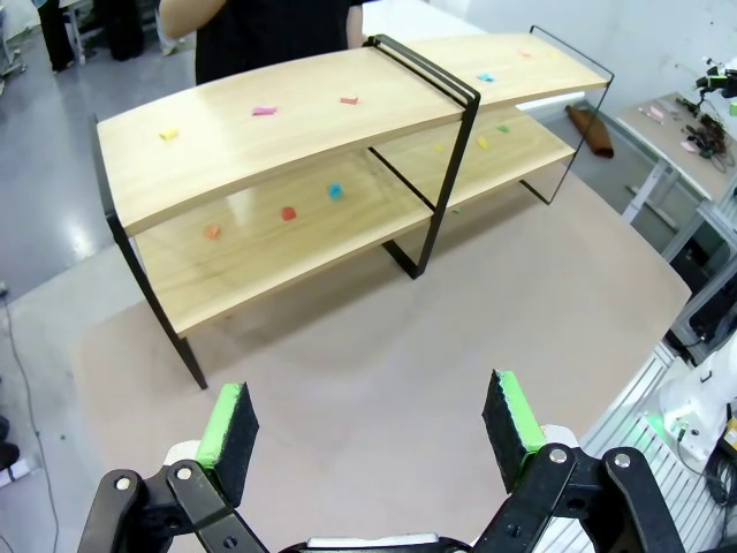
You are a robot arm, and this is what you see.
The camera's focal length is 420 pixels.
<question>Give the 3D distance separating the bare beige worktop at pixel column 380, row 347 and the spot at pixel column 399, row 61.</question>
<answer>Approximately 16.6 inches.</answer>
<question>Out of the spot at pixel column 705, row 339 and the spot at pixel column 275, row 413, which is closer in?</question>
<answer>The spot at pixel column 275, row 413.</answer>
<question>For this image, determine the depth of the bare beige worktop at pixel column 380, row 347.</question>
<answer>Approximately 25.6 inches.</answer>
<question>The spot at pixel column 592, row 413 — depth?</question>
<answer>Approximately 24.3 inches.</answer>
